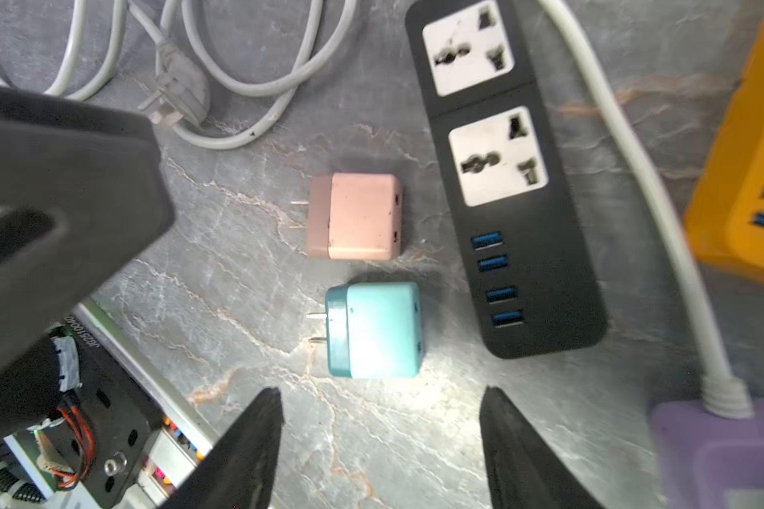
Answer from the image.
From the wrist cam's point of view, where is the black power strip located at (534, 292) relative to the gripper's aim, horizontally and vertically, in inches? Just the number. Use signs: + is right and up. -> (2.6, 0.0)
Looking down the gripper's axis, how far ahead of the tips is the teal plug, in inches? Just the number. -> 2.5
Suppose you drive the end effector forward by 1 in. Would you still come up short of the black power strip located at (534, 292)? -> Yes
Within 0.4 in, is the end effector aimed at the teal plug? -> No
